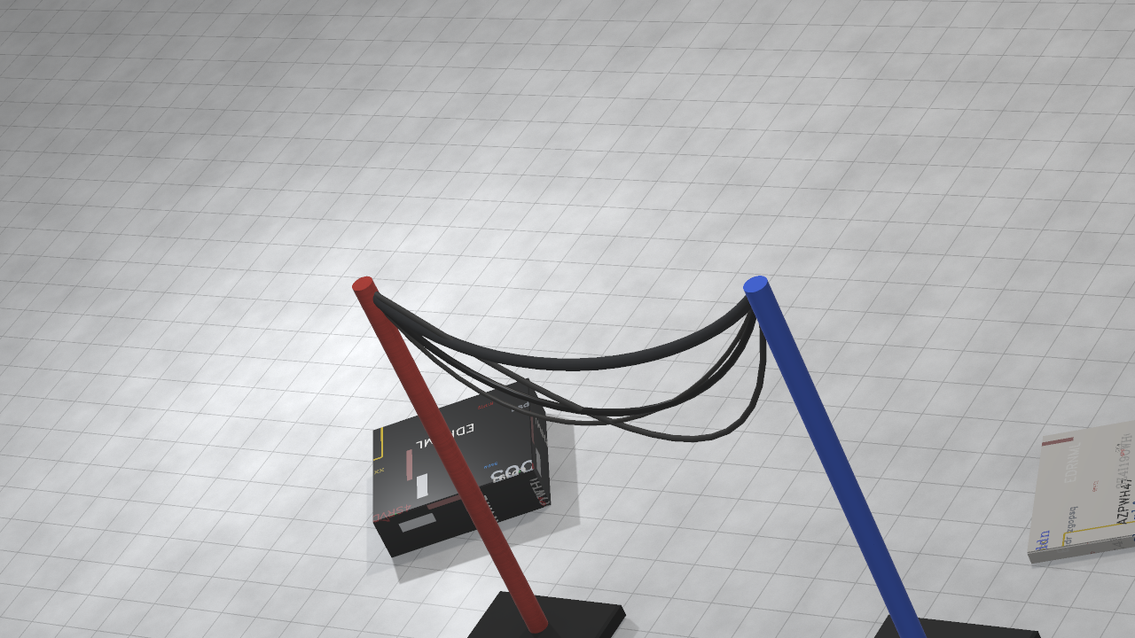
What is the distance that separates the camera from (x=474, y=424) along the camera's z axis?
3.507 metres

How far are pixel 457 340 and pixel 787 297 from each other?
0.519m

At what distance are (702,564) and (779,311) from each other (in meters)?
0.462

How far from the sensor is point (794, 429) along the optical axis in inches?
134.22

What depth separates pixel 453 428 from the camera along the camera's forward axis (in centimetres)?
351.4

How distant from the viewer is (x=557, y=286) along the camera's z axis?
3694 millimetres

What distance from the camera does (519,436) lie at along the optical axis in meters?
3.471

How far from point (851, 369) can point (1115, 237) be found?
23.8 centimetres

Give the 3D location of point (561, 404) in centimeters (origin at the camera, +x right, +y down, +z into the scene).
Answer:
(-0.4, 6.2, 309.7)

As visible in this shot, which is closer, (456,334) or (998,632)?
(998,632)

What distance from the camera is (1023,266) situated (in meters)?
3.464

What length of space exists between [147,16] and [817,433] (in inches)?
61.84

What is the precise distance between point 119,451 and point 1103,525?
0.988 metres

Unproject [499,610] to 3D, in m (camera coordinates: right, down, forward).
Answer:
(-0.053, 0.229, 3.344)

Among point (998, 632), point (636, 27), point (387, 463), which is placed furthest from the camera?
point (636, 27)

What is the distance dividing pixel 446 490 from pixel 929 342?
0.408m

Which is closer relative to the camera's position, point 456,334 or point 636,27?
point 456,334

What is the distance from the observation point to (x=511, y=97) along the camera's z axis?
3.965 metres

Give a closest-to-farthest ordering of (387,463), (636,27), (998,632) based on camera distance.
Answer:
(998,632) → (387,463) → (636,27)

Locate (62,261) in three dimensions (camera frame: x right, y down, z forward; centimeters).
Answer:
(-47.8, -5.4, 403.9)

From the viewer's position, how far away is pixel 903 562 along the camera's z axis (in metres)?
3.230

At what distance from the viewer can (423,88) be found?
403.8 cm
